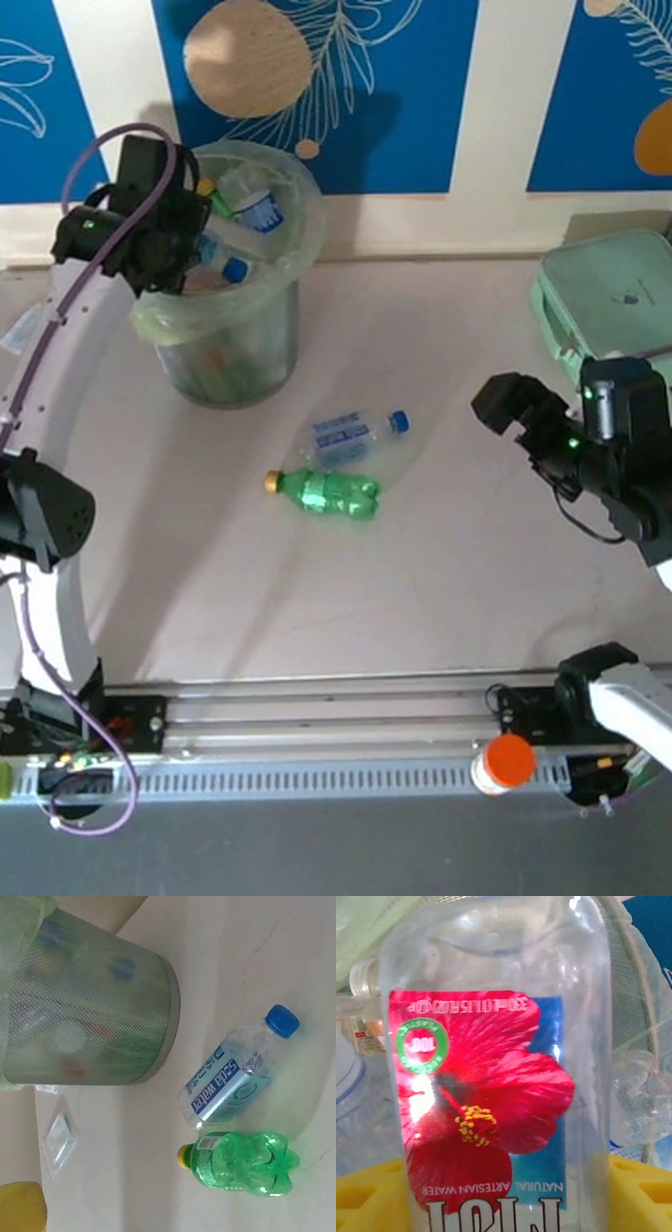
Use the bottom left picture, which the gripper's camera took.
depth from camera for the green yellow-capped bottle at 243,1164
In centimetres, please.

The camera is 35.0 centimetres from the green yellow-capped bottle at 243,1164.

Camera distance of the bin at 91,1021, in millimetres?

Approximately 430 millimetres.

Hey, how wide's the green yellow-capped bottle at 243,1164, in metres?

Just about 0.056 metres.

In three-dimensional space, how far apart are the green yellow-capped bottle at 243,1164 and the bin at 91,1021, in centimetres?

roughly 23.8 centimetres

